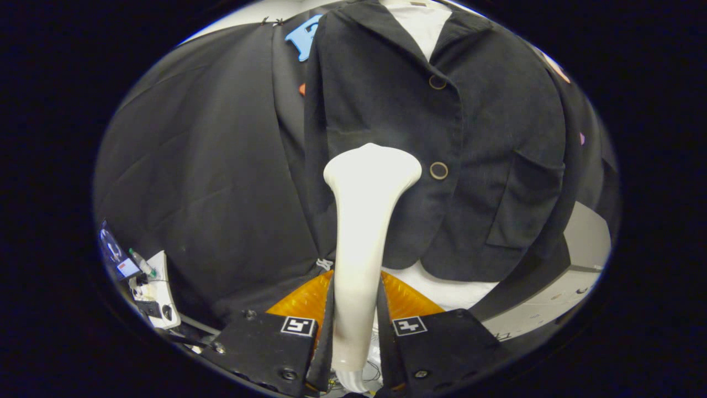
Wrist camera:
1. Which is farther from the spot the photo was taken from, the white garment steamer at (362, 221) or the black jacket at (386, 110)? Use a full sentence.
Out of the white garment steamer at (362, 221) and the black jacket at (386, 110), the one further from the camera is the black jacket.
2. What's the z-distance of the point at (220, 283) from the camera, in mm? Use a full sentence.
The camera sees the point at (220, 283) at a depth of 698 millimetres.
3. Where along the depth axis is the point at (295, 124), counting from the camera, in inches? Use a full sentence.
The camera is separated from the point at (295, 124) by 28.2 inches.
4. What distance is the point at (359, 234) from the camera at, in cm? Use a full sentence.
The range from the camera to the point at (359, 234) is 12.2 centimetres.
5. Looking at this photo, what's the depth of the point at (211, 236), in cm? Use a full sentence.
The point at (211, 236) appears at a camera distance of 63.1 centimetres.
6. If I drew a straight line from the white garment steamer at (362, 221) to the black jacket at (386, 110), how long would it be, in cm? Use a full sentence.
In the real scene, the white garment steamer at (362, 221) and the black jacket at (386, 110) are separated by 16.3 centimetres, point to point.
